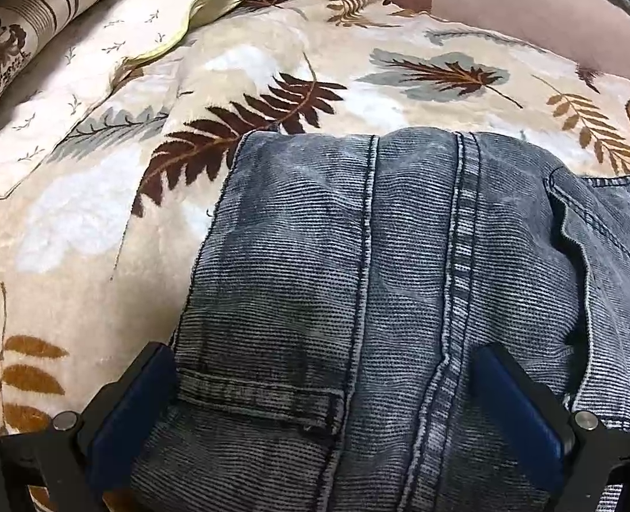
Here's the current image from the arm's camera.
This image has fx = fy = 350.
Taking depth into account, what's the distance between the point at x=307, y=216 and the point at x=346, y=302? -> 3.6 centimeters.
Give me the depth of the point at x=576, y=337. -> 8.8 centimeters.
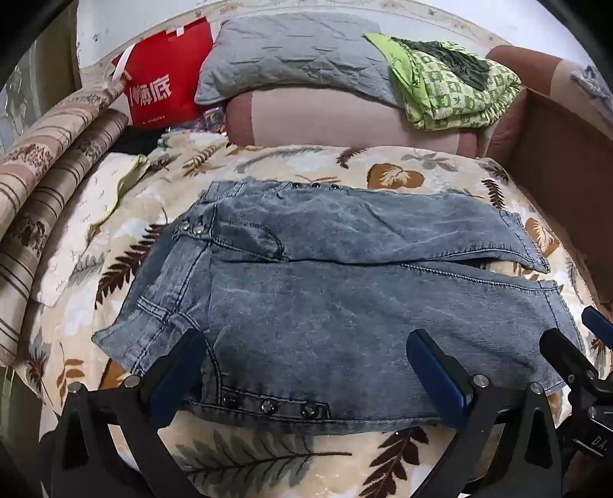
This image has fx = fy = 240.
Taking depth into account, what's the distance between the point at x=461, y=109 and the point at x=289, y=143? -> 49.7 centimeters.
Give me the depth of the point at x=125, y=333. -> 18.2 centimeters.
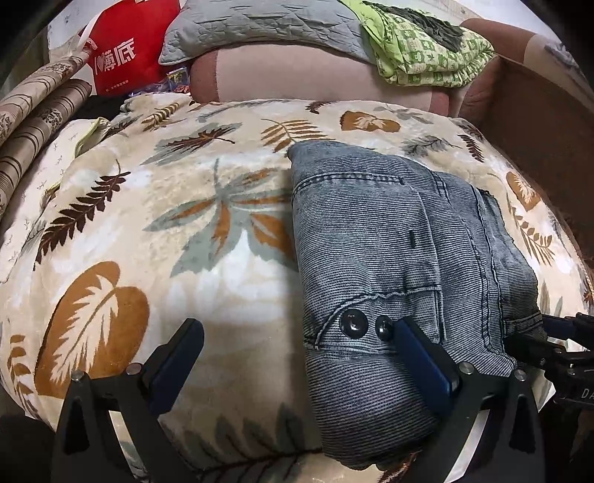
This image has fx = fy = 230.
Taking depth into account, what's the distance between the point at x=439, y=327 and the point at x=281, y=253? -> 11.7 centimeters.
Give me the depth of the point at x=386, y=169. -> 15.5 centimeters.
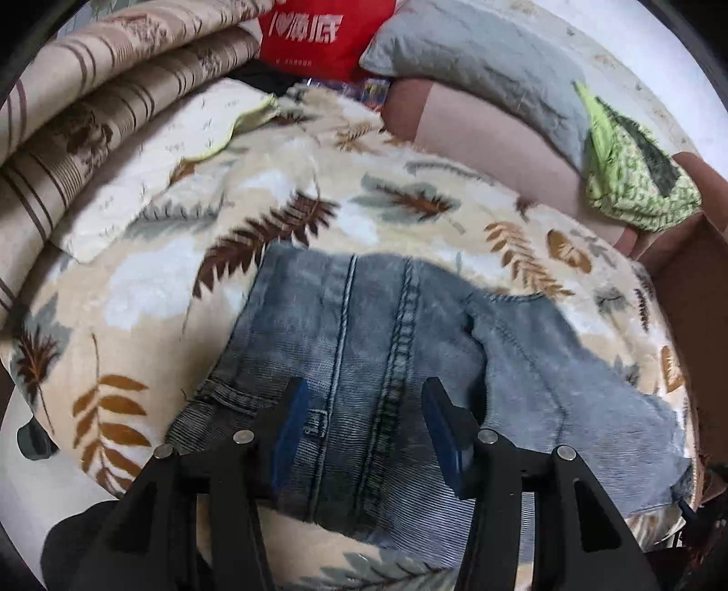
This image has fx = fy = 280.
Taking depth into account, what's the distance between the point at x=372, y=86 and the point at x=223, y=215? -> 53.2 centimeters.
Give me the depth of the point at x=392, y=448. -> 12.7 centimeters.
